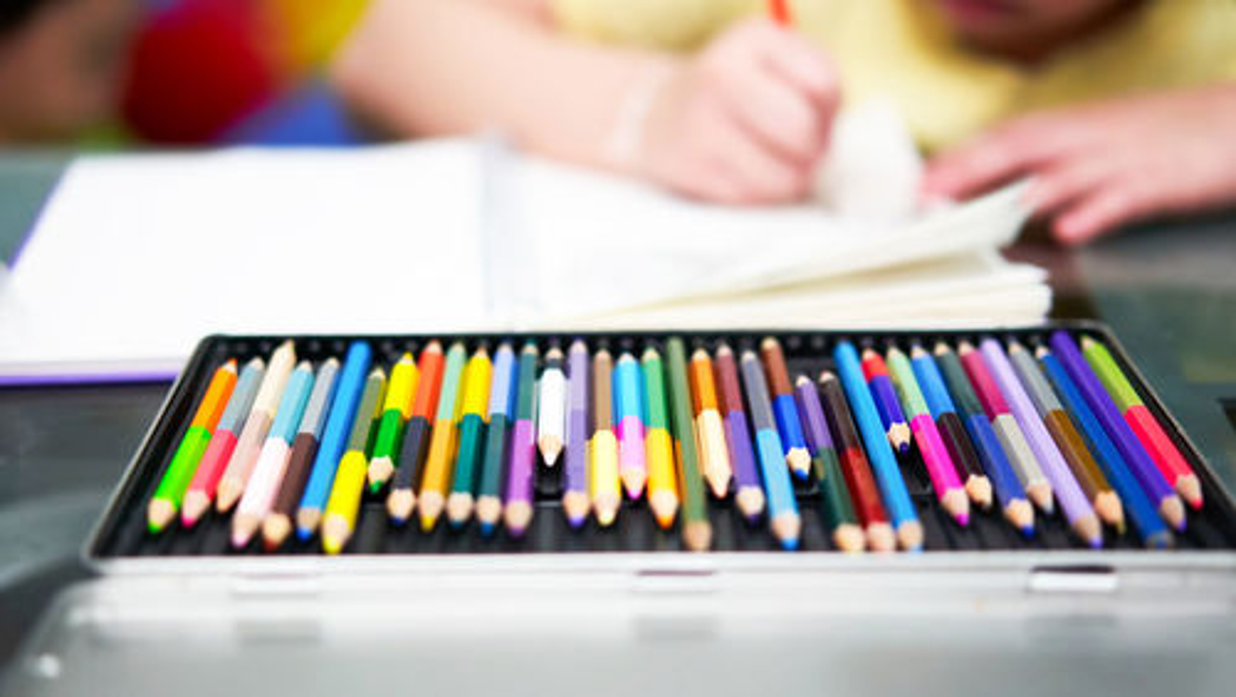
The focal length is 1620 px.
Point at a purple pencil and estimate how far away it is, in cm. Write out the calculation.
Position in the image: (1044, 448)
Endpoints: (985, 339), (1098, 547)
Apparent span = √((1098 - 985)² + (547 - 339)²) = 237 px
True span ≈ 7.0 cm
Distance = focal length · true span / apparent span = 1620 · 7.0 / 237 = 47.8 cm
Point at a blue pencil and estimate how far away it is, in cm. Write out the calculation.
Position in the image: (878, 448)
Endpoints: (841, 342), (915, 549)
Apparent span = √((915 - 841)² + (549 - 342)²) = 220 px
True span ≈ 6.6 cm
Distance = focal length · true span / apparent span = 1620 · 6.6 / 220 = 48.6 cm
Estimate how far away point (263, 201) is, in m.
0.68
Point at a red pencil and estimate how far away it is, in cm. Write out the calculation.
Position in the image: (856, 468)
Endpoints: (824, 371), (883, 549)
Apparent span = √((883 - 824)² + (549 - 371)²) = 188 px
True span ≈ 5.4 cm
Distance = focal length · true span / apparent span = 1620 · 5.4 / 188 = 46.5 cm
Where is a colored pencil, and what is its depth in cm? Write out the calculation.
Position in the image: (685, 451)
Endpoints: (673, 337), (698, 549)
Apparent span = √((698 - 673)² + (549 - 337)²) = 213 px
True span ≈ 6.3 cm
Distance = focal length · true span / apparent span = 1620 · 6.3 / 213 = 47.9 cm
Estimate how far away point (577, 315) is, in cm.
56.9
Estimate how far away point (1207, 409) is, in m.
0.55
